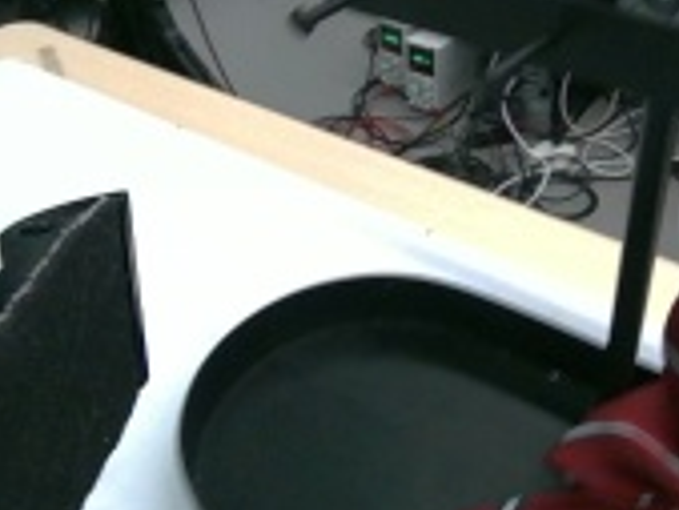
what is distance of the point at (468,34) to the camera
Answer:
Approximately 10.7 in.
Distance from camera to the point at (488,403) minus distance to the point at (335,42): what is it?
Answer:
-71.7 in.
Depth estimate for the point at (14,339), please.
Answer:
Depth: 2.9 in.
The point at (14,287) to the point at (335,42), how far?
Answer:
Close to 86.3 in.
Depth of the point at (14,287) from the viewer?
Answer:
Maybe 3.0 in.
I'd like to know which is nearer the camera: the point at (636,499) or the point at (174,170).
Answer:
The point at (636,499) is the nearer one.
